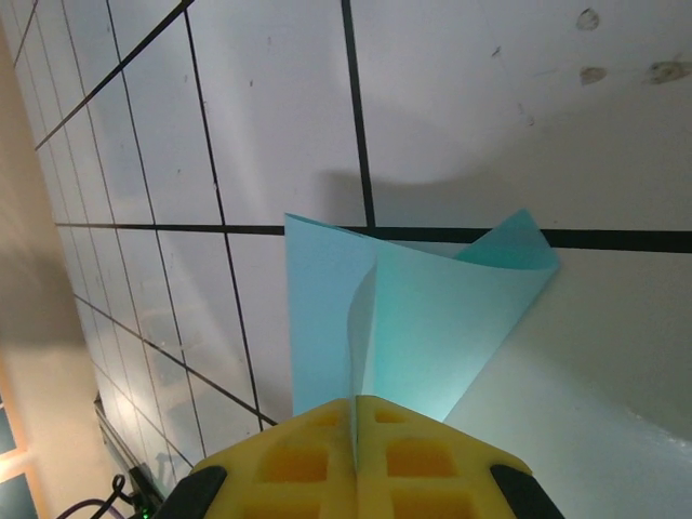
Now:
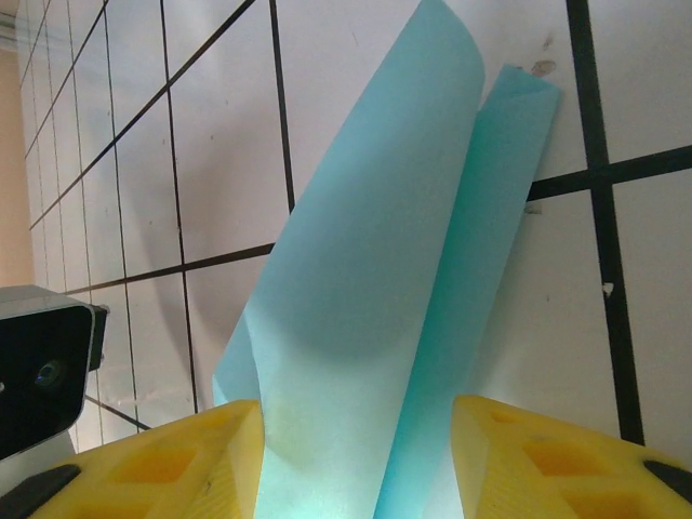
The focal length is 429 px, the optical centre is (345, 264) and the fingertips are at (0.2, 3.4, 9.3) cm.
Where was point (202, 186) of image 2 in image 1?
[243, 142]
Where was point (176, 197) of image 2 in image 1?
[209, 149]
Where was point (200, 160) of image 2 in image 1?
[237, 109]
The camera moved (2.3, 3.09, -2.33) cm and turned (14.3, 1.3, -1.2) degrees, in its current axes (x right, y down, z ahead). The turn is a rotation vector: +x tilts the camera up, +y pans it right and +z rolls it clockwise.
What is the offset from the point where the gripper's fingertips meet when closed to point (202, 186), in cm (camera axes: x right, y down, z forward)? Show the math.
Match in image 1: (243, 142)
Lens distortion: small
With the camera's turn undone = (243, 142) rotated by (-14.3, -1.3, 1.2) degrees = (238, 250)
Disparity in y = 250 - 186 = 64 px
Pixels from centre = 250 - 264 = -14 px
Depth = (focal length * move down - pixels from centre * move ahead) / disparity = (429 * 3.09 - (-14) * (-2.33)) / 64 = (1325.61 - 32.62) / 64 = 1292.99 / 64 = 20.2 cm
Right of the camera = (x - centre x) * depth / focal length = (202 - 345) * 20.2 / 429 = -6.7 cm
Down from the camera = (y - centre y) * depth / focal length = (186 - 264) * 20.2 / 429 = -3.7 cm
From the fingertips = (right, down, depth) - fingertips = (-6.7, -3.7, 20.2) - (0.2, 3.4, 9.3) = (-6.9, -7.1, 10.9) cm
Between the fingers? no
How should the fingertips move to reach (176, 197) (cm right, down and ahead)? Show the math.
Match in image 1: (209, 149)
Lens distortion: small
With the camera's turn undone = (209, 149) rotated by (-14.3, -1.3, 1.2) degrees = (204, 255)
Disparity in y = 255 - 197 = 58 px
Pixels from centre = 255 - 264 = -9 px
Depth = (focal length * move down - pixels from centre * move ahead) / disparity = (429 * 3.09 - (-9) * (-2.33)) / 58 = (1325.61 - 20.97) / 58 = 1304.64 / 58 = 22.5 cm
Right of the camera = (x - centre x) * depth / focal length = (176 - 345) * 22.5 / 429 = -8.9 cm
Down from the camera = (y - centre y) * depth / focal length = (197 - 264) * 22.5 / 429 = -3.5 cm
From the fingertips = (right, down, depth) - fingertips = (-8.9, -3.5, 22.5) - (0.2, 3.4, 9.3) = (-9.1, -6.9, 13.2) cm
Between the fingers? no
